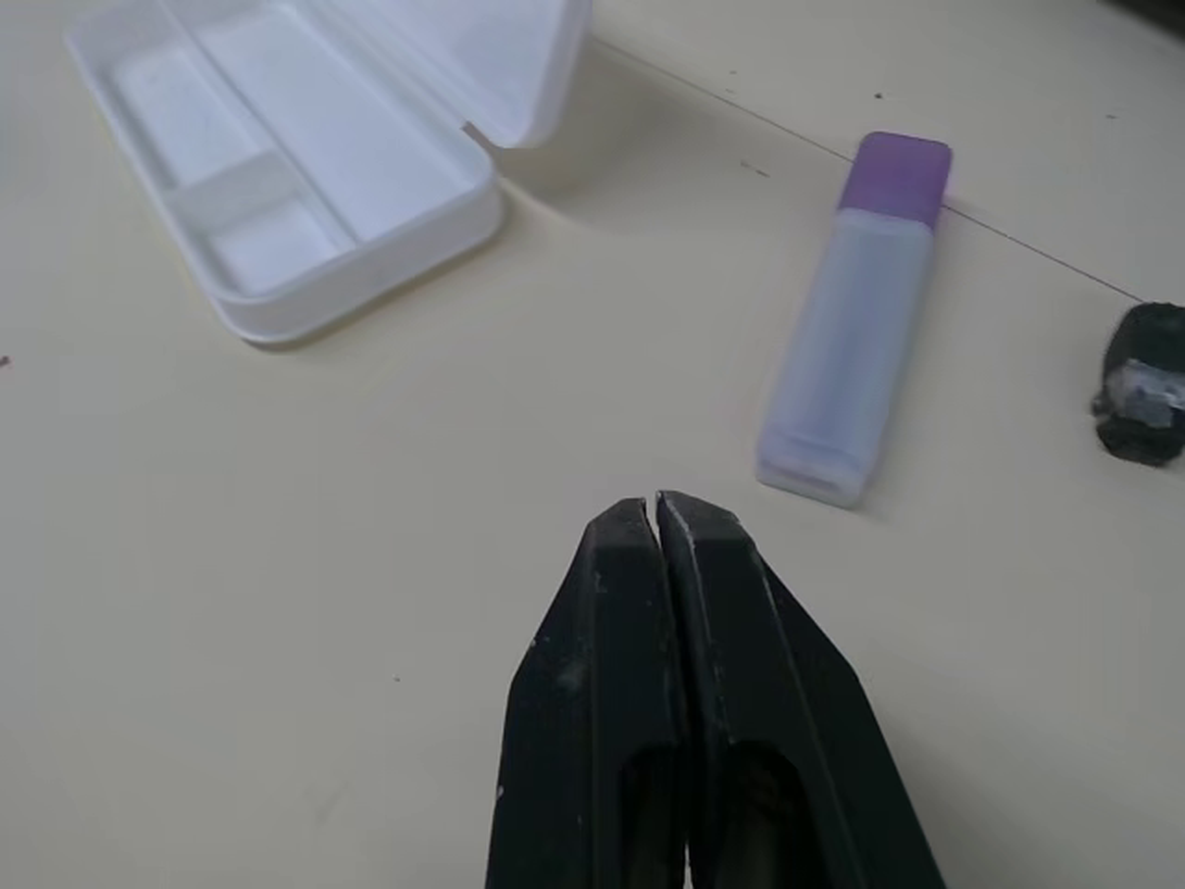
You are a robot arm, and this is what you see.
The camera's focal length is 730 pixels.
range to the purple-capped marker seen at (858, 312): 213 mm.
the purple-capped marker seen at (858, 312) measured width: 32 mm.
